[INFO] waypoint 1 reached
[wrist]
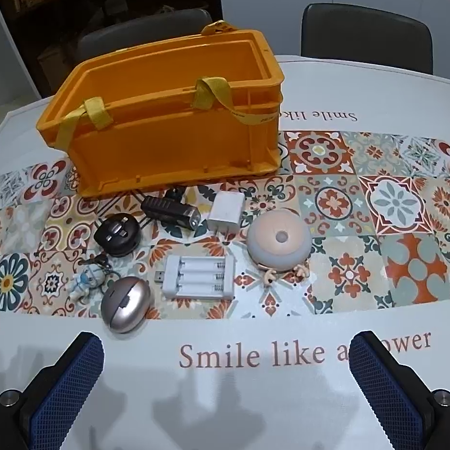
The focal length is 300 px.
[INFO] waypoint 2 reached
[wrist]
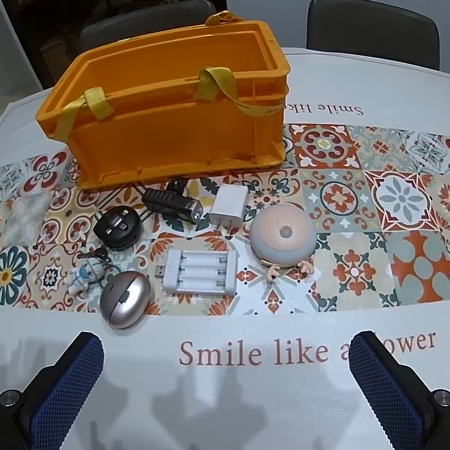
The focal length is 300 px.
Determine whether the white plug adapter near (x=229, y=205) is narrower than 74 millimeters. Yep
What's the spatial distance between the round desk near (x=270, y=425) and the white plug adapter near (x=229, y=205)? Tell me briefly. 236 millimeters or so.
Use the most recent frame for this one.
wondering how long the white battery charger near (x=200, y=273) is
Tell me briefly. 76 millimeters.
